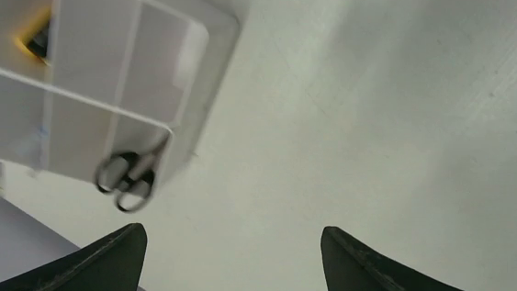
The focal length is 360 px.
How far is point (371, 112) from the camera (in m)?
0.322
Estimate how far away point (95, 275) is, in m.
0.102
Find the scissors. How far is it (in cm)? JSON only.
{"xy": [128, 171], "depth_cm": 35.1}
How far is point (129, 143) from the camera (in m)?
0.362
